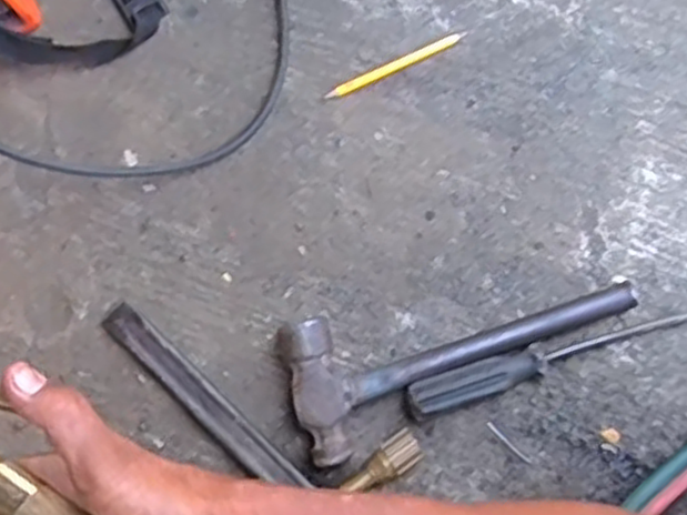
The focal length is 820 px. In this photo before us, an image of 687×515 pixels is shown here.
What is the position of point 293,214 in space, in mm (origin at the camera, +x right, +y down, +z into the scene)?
(-39, -35, 656)

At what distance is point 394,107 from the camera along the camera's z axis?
667 millimetres

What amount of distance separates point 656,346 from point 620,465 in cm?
9.4

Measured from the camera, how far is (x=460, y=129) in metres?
0.66

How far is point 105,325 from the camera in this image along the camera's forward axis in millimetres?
650

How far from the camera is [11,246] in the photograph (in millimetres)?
673

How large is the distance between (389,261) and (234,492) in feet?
0.89

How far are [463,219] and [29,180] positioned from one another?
35.4 centimetres

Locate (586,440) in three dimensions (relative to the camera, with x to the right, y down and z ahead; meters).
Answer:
(0.184, 0.137, 0.614)

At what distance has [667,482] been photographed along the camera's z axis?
598 mm

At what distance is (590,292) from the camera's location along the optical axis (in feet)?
2.08

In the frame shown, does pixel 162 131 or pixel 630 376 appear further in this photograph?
pixel 162 131

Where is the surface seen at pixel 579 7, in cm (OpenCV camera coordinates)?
(20.0, -21.2, 66.7)

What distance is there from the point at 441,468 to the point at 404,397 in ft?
0.20

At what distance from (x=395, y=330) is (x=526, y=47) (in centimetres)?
25.9

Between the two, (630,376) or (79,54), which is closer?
(630,376)

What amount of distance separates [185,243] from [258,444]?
16.7 cm

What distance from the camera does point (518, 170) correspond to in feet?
2.13

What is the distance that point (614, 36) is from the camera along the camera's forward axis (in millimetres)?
663

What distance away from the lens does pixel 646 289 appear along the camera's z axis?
62.9 cm
